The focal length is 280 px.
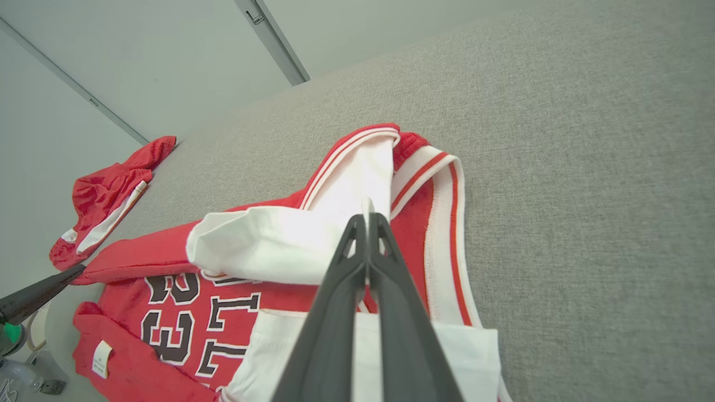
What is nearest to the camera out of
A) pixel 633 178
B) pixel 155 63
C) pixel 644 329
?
pixel 644 329

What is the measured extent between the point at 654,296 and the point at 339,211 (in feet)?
0.469

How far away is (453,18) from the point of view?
1.847 ft

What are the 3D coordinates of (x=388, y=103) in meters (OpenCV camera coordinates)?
(0.031, -0.093, 0.265)

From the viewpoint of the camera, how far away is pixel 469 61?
25.5 centimetres

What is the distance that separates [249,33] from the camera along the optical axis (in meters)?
0.688

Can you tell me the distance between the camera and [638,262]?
116 millimetres

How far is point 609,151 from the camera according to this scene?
146 millimetres

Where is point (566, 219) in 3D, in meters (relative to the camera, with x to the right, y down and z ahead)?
(0.107, 0.011, 0.138)

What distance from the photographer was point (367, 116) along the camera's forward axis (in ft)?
0.865

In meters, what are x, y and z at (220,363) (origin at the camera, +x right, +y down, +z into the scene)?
(-0.094, 0.113, 0.185)

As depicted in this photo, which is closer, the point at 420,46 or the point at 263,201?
the point at 263,201

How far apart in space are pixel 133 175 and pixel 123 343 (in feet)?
1.057

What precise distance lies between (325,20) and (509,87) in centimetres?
56.9

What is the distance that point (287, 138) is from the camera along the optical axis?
1.005ft

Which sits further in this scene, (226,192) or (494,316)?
(226,192)

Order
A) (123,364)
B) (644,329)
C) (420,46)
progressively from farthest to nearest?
1. (420,46)
2. (123,364)
3. (644,329)

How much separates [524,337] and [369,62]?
1.149 ft

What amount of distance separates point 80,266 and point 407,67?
0.454m

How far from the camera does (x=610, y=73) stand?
0.575 feet

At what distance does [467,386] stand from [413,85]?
9.67 inches

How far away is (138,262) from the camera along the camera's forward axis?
256 millimetres
